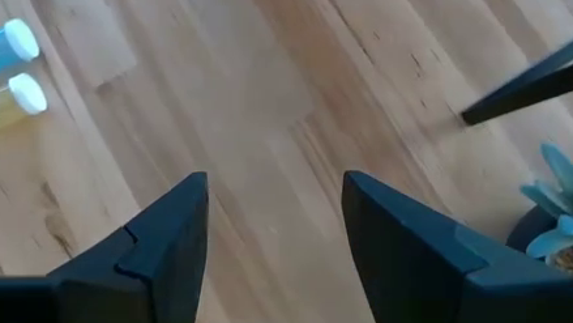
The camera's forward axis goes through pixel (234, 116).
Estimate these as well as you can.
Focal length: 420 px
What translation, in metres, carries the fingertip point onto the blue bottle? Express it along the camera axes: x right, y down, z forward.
(-0.162, -0.060, 0.158)
